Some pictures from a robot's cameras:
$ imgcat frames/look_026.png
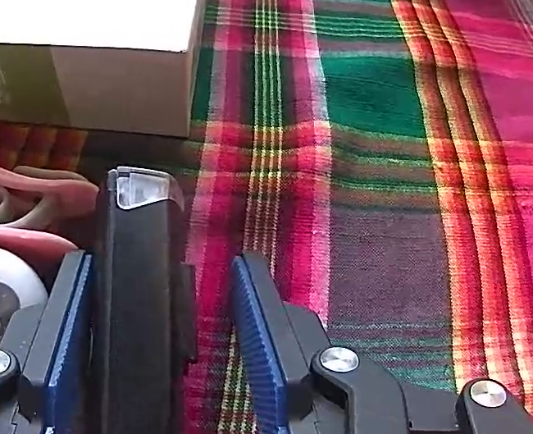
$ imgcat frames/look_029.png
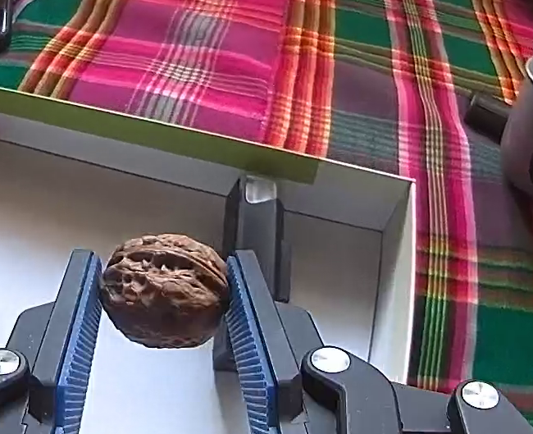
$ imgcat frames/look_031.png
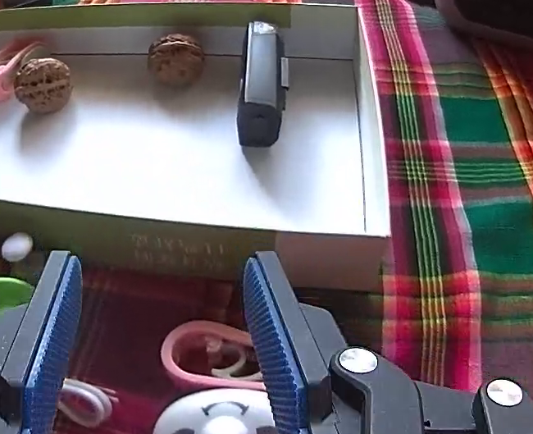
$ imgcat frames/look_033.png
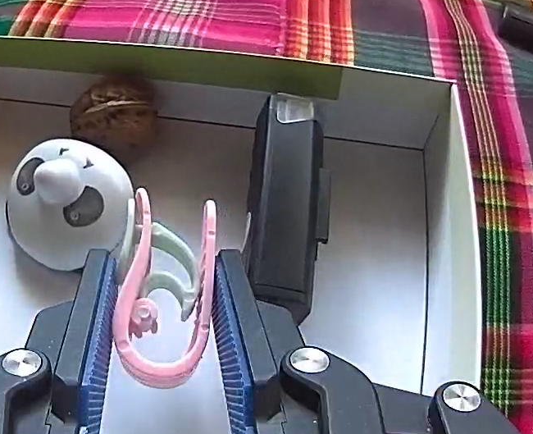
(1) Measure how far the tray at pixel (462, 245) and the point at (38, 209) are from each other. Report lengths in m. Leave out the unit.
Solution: 0.123
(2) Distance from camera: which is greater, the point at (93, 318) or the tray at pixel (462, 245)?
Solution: tray at pixel (462, 245)
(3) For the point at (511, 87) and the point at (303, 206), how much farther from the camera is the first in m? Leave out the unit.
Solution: 0.063
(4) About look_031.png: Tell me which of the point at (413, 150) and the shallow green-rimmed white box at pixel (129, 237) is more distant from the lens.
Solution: point at (413, 150)
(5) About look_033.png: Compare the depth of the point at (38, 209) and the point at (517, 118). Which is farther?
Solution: point at (517, 118)
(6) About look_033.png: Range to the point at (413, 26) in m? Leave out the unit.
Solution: 0.216
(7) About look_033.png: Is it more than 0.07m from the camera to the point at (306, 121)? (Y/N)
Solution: Y
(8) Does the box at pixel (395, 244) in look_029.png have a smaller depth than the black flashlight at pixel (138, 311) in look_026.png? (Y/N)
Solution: N
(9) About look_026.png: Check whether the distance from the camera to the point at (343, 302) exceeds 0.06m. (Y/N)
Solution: Y
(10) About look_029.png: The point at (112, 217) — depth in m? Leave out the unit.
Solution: 0.197
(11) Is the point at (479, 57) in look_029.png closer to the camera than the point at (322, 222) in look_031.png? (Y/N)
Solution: N
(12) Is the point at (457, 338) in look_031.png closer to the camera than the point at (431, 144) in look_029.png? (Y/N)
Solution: Y
